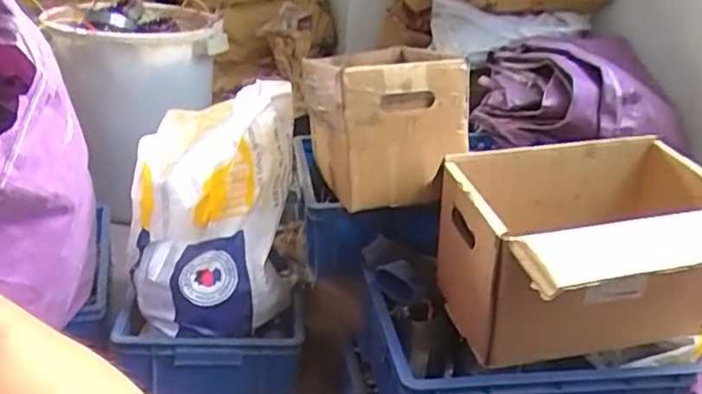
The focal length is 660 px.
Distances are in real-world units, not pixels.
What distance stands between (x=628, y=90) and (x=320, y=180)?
0.544m

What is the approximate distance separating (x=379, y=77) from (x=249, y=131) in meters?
0.242

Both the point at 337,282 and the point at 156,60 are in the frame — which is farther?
the point at 156,60

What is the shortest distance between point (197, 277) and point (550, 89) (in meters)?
0.689

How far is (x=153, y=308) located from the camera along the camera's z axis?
103.2cm

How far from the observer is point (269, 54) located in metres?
1.926

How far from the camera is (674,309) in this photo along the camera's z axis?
2.626 feet

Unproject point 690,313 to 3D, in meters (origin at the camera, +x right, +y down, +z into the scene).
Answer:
(0.415, 0.142, 0.805)

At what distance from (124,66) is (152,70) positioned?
0.197 ft

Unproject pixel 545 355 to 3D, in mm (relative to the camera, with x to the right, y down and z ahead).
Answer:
(244, 200, 829)

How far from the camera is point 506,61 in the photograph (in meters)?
1.321

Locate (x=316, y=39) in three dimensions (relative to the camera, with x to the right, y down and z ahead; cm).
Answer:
(-11.4, -52.6, 219.5)

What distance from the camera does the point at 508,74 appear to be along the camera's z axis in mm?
1317

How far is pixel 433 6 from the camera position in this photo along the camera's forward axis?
64.78 inches

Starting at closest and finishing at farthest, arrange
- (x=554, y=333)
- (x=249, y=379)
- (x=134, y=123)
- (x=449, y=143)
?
1. (x=554, y=333)
2. (x=449, y=143)
3. (x=249, y=379)
4. (x=134, y=123)

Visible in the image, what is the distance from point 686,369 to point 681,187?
0.229 metres

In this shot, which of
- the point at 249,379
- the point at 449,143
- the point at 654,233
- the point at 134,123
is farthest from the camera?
the point at 134,123

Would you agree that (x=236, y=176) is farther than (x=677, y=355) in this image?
Yes

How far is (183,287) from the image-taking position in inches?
39.84

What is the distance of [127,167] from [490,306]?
0.919 metres

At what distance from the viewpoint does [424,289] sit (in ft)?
3.148

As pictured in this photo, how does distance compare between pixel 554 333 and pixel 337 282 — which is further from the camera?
pixel 337 282

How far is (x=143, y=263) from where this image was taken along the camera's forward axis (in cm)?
104.2
